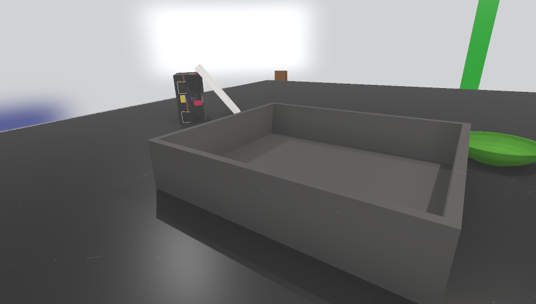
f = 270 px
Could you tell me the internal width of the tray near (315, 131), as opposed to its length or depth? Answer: 22.6 centimetres.
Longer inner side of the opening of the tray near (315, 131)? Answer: 27.1 centimetres.
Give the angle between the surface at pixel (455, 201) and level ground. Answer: 0°.
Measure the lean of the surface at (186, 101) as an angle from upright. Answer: 0°.
